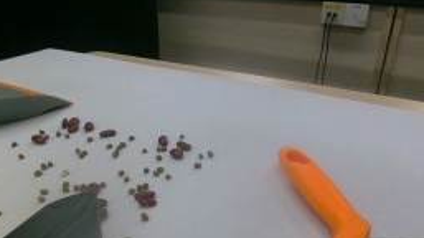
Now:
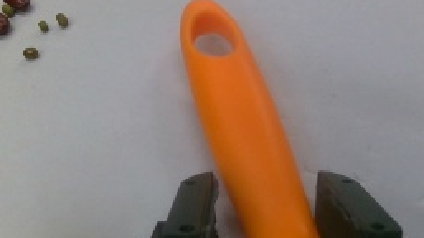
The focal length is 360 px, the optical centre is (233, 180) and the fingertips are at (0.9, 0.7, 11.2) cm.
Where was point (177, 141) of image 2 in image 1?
[284, 199]
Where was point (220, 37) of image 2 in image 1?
[298, 160]
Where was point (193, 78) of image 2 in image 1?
[290, 172]
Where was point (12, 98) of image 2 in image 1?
[192, 182]
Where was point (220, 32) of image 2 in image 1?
[298, 158]
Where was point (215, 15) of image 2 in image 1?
[297, 149]
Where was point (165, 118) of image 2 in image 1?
[276, 191]
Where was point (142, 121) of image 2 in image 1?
[264, 192]
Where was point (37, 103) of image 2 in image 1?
[206, 184]
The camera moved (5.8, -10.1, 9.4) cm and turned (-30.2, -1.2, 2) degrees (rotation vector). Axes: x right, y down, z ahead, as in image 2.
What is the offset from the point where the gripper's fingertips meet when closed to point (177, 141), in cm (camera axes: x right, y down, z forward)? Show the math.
In image 1: (284, 199)
Lens distortion: small
Corrected for the turn = (284, 199) rotated by (30.2, 1.2, -2) degrees = (296, -7)
Parallax in y = -7 - 141 = -148 px
Pixels from centre = -7 - 180 = -187 px
Depth = (focal length * move down - pixels from centre * move ahead) / parallax = (360 * (-10.1) - (-187) * 9.4) / (-148) = (-3636 - (-1757.8)) / (-148) = -1878.2 / (-148) = 12.7 cm
Right of the camera = (x - centre x) * depth / focal length = (177 - 233) * 12.7 / 360 = -2.0 cm
Down from the camera = (y - centre y) * depth / focal length = (141 - 180) * 12.7 / 360 = -1.4 cm
Offset = (right, down, depth) - fingertips = (-2.0, -1.4, 12.7) - (0.9, 0.7, 11.2) = (-2.9, -2.1, 1.5) cm
Would closing now pinch that exact spot? no
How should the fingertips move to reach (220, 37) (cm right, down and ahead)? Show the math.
In image 1: (298, 160)
Lens distortion: small
Corrected for the turn = (298, 160) rotated by (30.2, 1.2, -2) degrees = (315, -61)
Parallax in y = -61 - 37 = -98 px
Pixels from centre = -61 - 180 = -241 px
Depth = (focal length * move down - pixels from centre * move ahead) / parallax = (360 * (-10.1) - (-241) * 9.4) / (-98) = (-3636 - (-2265.4)) / (-98) = -1370.6 / (-98) = 14.0 cm
Right of the camera = (x - centre x) * depth / focal length = (220 - 233) * 14.0 / 360 = -0.5 cm
Down from the camera = (y - centre y) * depth / focal length = (37 - 180) * 14.0 / 360 = -5.6 cm
Offset = (right, down, depth) - fingertips = (-0.5, -5.6, 14.0) - (0.9, 0.7, 11.2) = (-1.4, -6.3, 2.8) cm
Would closing now pinch that exact spot? no
